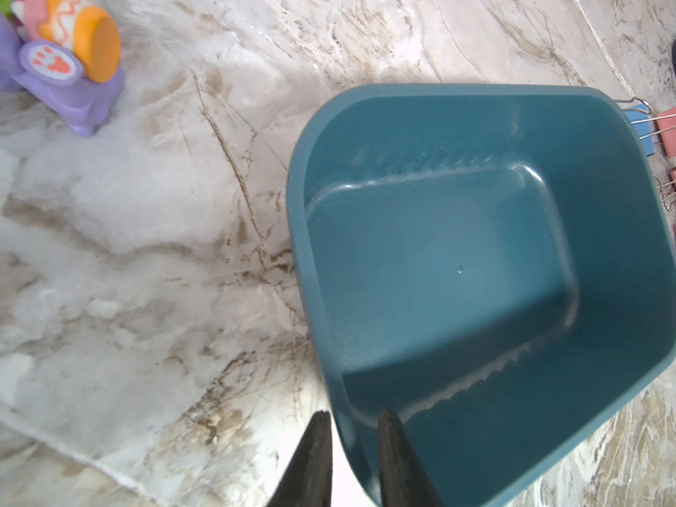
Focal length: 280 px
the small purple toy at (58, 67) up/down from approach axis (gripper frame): up: 0.100 m
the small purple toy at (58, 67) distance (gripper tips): 0.155 m
